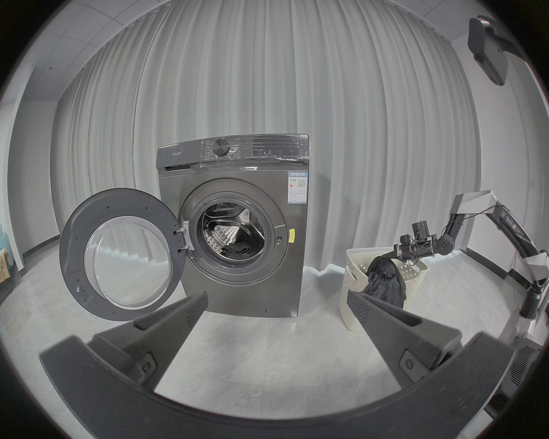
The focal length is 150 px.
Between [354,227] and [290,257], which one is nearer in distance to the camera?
[290,257]

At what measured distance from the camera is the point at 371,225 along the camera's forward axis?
3.147 feet

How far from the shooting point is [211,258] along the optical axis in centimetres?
61.2

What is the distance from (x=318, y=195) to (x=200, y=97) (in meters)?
1.064

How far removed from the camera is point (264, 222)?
1.792 ft

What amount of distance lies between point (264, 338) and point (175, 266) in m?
0.513

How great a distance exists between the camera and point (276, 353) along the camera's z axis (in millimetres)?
504

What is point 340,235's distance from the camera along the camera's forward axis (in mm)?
1041

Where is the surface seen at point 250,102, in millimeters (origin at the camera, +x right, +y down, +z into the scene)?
(-161, -797, 849)

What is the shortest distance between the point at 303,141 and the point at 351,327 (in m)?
0.847

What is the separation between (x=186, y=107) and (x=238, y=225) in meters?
0.919

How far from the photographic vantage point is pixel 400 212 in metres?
0.905

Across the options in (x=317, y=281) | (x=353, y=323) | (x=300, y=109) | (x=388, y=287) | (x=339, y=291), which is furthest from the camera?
(x=317, y=281)

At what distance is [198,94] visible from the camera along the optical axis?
2.558 feet

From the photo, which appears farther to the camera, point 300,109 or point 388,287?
point 300,109

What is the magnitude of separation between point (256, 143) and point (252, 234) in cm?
52.4

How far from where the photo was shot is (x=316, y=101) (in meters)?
0.793

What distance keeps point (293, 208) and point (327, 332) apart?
0.629 metres

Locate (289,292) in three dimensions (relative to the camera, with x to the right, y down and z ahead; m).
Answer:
(0.070, 0.338, 0.633)

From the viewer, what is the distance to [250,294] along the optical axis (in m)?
0.639

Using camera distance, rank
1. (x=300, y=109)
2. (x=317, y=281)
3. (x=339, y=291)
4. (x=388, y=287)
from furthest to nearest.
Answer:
(x=317, y=281), (x=339, y=291), (x=300, y=109), (x=388, y=287)

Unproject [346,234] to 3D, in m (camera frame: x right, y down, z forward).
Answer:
(0.526, 0.113, 1.009)
